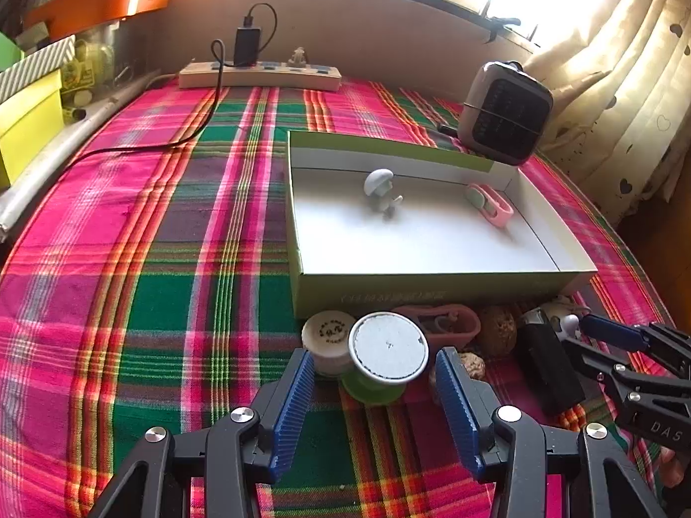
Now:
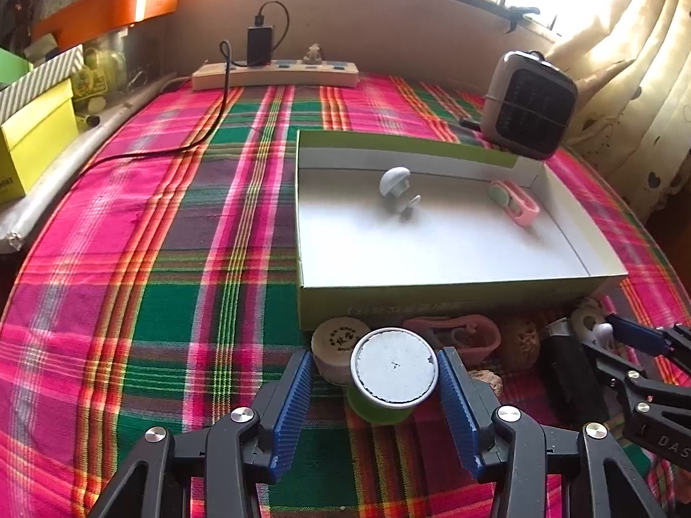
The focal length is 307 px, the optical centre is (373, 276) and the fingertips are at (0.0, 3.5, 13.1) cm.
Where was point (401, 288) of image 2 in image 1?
[391, 276]
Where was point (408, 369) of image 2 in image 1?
[401, 348]
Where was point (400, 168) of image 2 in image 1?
[384, 170]
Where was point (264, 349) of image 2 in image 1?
[260, 336]
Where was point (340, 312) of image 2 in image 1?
[333, 301]
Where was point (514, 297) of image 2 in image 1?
[492, 288]
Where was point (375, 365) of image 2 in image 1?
[372, 344]
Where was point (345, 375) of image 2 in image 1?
[336, 366]
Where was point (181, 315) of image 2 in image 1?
[176, 304]
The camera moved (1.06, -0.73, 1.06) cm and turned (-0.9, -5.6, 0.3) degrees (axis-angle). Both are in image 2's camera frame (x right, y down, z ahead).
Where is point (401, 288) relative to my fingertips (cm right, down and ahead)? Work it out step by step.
Match in image 1: (391, 276)
Lens distortion: small
With the camera's turn undone = (391, 276) rotated by (0.9, 5.6, -0.3) degrees = (421, 271)
Disparity in x = 421 - 401 = 20 px
Pixels from centre = 421 - 373 = 48 px
Depth = (focal length * move right - pixels from centre * move ahead) / disparity = (307 * 1.06 - 48 * 1.06) / 20 = (325.42 - 50.88) / 20 = 274.54 / 20 = 13.7 cm
Right of the camera = (x - centre x) * depth / focal length = (401 - 373) * 13.7 / 307 = 1.2 cm
Down from the camera = (y - centre y) * depth / focal length = (288 - 276) * 13.7 / 307 = 0.5 cm
Offset = (right, down, depth) - fingertips = (1.2, 0.5, 13.7) - (0.0, 3.5, 13.1) = (1.2, -3.0, 0.6) cm
Between the fingers? no
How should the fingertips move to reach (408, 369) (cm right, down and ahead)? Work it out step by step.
Match in image 1: (401, 348)
Lens distortion: small
With the camera's turn undone = (401, 348) rotated by (0.9, 5.6, -0.3) degrees = (432, 344)
Disparity in y = 344 - 369 = -25 px
Pixels from centre = 344 - 276 = 68 px
Depth = (focal length * move down - pixels from centre * move ahead) / disparity = (307 * (-0.73) - 68 * 1.06) / (-25) = (-224.11 - 72.08) / (-25) = -296.19 / (-25) = 11.8 cm
Right of the camera = (x - centre x) * depth / focal length = (408 - 373) * 11.8 / 307 = 1.3 cm
Down from the camera = (y - centre y) * depth / focal length = (369 - 276) * 11.8 / 307 = 3.6 cm
Offset = (right, down, depth) - fingertips = (1.3, 3.6, 11.8) - (0.0, 3.5, 13.1) = (1.3, 0.1, -1.3) cm
Between the fingers? yes
